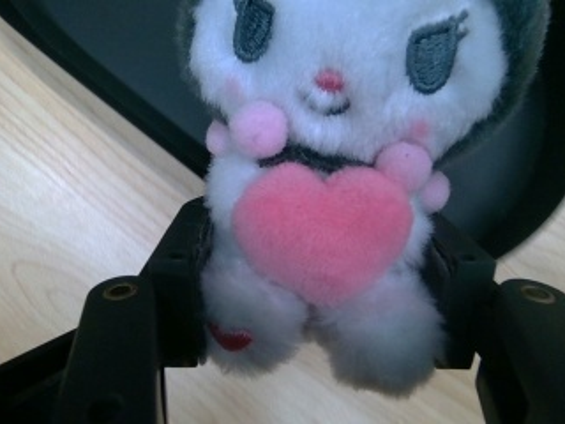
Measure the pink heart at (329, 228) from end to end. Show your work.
Actual size ≈ 2.6 cm
Edges: (254, 184), (391, 264)
Apparent size = √((391 − 254)² + (264 − 184)²) = 159 px
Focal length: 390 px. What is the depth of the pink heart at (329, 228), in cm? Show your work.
Distance = focal length × actual size ÷ apparent size = 390 × 2.6 ÷ 159 = 6.4 cm
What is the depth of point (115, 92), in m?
0.18
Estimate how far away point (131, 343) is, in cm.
5.3
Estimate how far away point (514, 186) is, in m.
0.18
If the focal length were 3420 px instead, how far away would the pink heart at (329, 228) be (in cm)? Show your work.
Distance = focal length × actual size ÷ apparent size = 3420 × 2.6 ÷ 159 = 55.9 cm
